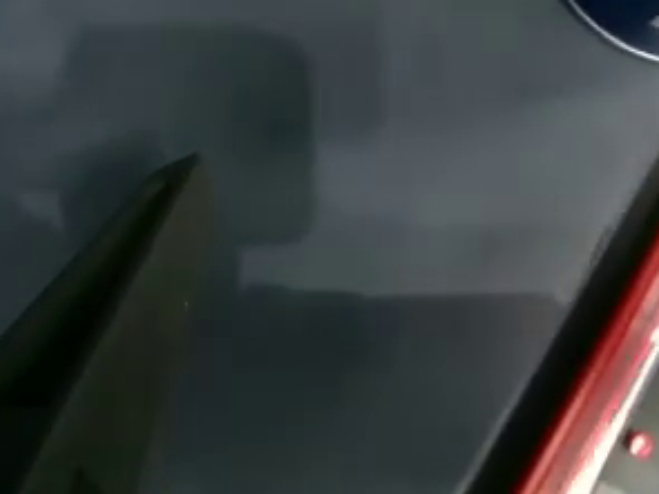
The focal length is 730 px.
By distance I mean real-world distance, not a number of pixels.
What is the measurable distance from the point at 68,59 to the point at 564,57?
107 millimetres

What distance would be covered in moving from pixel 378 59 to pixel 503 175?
0.124 feet

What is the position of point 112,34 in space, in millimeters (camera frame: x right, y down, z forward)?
(-46, -46, 165)

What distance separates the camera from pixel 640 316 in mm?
147

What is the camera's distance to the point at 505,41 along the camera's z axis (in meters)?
0.16

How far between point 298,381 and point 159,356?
0.05 meters

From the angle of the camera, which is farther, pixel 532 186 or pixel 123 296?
pixel 532 186

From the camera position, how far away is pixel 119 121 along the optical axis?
0.532 feet

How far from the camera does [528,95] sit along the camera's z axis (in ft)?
0.50

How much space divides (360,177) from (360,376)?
4.1 centimetres

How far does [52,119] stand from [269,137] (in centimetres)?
4.5

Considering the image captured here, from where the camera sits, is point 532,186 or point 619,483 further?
point 619,483

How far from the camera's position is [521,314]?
0.14 metres

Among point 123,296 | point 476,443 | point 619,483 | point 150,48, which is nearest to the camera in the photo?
point 123,296

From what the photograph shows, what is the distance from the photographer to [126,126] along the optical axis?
0.16 metres

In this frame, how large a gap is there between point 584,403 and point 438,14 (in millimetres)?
89

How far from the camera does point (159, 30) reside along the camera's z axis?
16.5 cm

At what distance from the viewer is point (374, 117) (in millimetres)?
156

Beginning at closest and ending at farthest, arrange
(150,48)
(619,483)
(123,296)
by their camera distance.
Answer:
(123,296) → (150,48) → (619,483)

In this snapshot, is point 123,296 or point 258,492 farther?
point 258,492

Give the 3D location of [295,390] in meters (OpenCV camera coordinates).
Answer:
(-0.006, 0.028, 0.148)

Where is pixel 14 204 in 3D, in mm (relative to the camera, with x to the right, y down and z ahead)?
(-63, -9, 161)

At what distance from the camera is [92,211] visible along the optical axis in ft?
0.52
